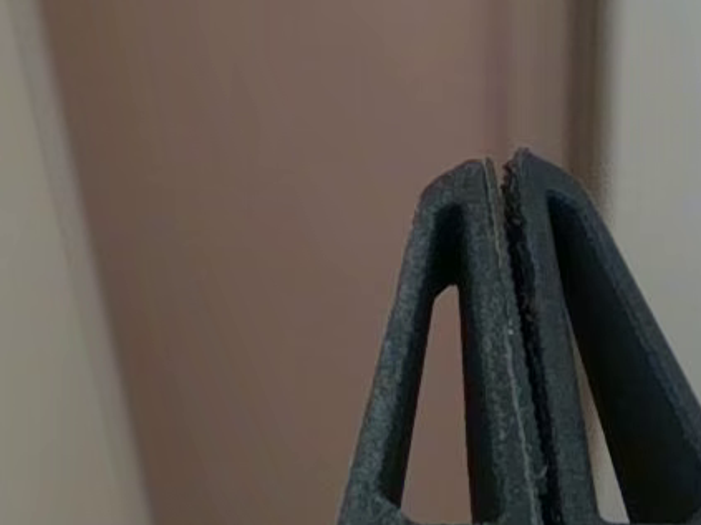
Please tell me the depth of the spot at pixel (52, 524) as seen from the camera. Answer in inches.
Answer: 21.8
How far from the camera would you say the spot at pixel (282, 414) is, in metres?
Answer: 0.724
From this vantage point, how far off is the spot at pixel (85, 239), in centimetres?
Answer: 61.3
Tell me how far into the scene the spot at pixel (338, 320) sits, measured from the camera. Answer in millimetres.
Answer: 684
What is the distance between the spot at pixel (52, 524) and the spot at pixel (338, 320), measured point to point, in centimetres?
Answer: 21.5
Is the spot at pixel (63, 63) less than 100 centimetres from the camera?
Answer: yes
